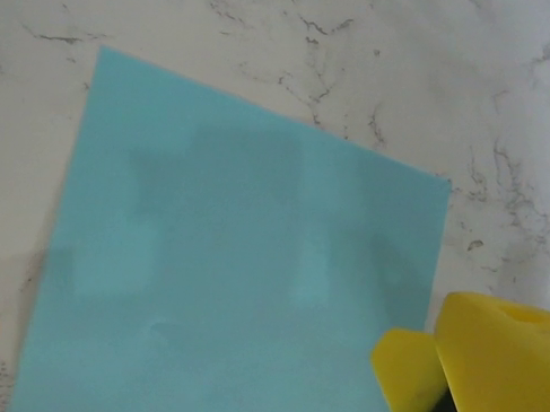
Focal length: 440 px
<question>Is the teal paper sheet @ (238, 251) still farther away than 20 cm along the line the tool tip is pointing?</question>
<answer>No</answer>
<question>Where does the teal paper sheet @ (238, 251) sit laterally compared with the fingertips?</question>
<answer>0.9 cm to the right</answer>
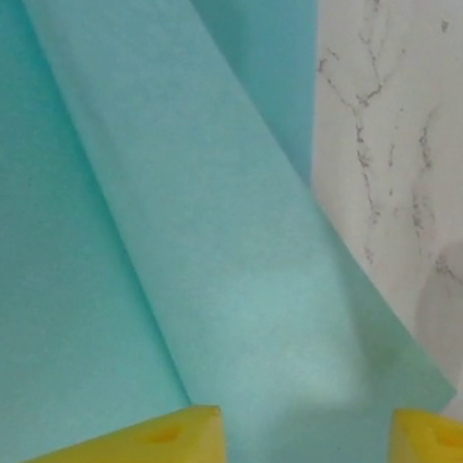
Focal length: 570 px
<question>Where does the teal paper @ (2, 336) sit laterally compared with the fingertips?</question>
<answer>4.8 cm to the left</answer>
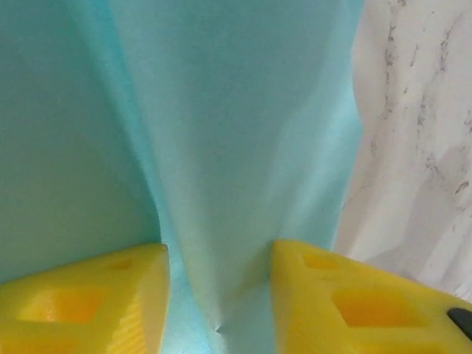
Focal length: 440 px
<question>Where does the teal paper @ (104, 43) sit laterally compared with the fingertips?</question>
<answer>1.6 cm to the left</answer>
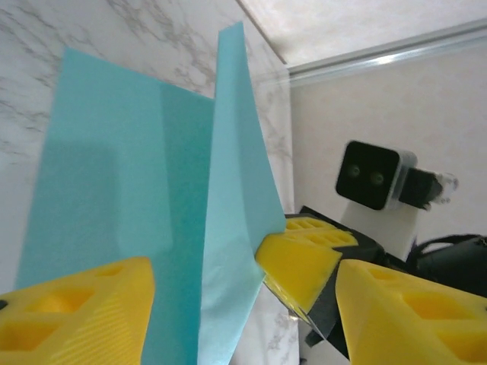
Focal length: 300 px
<question>Where does the teal paper sheet @ (129, 186) sit laterally compared with the fingertips?</question>
<answer>10.8 cm to the left</answer>
